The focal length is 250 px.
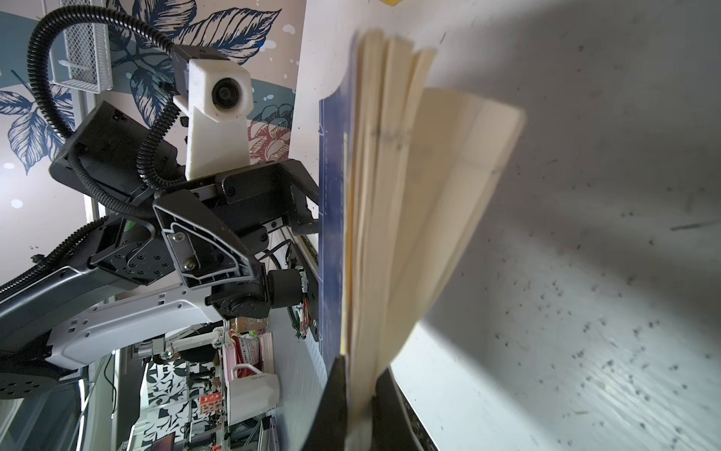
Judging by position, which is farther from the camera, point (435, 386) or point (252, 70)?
point (252, 70)

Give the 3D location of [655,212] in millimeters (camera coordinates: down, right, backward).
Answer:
(-3, 125, -107)

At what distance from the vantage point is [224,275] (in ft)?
0.561

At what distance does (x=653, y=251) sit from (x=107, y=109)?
34.7 centimetres

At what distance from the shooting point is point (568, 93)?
0.438ft

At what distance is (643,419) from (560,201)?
9.5 centimetres

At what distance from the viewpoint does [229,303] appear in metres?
0.374

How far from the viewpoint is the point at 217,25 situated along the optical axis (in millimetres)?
522

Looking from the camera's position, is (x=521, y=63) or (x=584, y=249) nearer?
(x=584, y=249)

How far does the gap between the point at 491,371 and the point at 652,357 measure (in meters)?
0.081

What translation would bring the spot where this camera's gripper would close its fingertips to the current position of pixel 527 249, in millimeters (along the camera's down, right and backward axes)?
(-35, 100, -56)

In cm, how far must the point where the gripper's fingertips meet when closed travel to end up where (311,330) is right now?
36.8

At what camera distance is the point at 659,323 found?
106 mm

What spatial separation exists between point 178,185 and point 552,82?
9.89 inches

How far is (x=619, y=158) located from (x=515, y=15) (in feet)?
0.340

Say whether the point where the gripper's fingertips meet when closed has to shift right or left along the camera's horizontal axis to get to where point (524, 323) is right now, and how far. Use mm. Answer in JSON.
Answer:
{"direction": "right", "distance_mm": 99}

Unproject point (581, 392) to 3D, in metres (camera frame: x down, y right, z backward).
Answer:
(0.080, 0.112, -0.127)

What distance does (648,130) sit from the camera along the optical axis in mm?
109

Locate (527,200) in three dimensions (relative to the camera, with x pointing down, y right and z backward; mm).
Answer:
(-11, 99, -150)

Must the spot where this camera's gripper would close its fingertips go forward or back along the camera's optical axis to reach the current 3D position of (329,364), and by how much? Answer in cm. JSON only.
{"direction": "forward", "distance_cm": 3.7}

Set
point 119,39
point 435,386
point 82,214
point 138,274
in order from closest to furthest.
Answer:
point 435,386 < point 138,274 < point 119,39 < point 82,214

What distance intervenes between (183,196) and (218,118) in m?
0.055

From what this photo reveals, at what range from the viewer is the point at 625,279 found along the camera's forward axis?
0.375ft

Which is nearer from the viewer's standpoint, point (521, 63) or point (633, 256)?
point (633, 256)

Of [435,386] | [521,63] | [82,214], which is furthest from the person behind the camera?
[82,214]

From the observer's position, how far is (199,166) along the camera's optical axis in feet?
0.672

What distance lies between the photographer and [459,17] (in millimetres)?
192
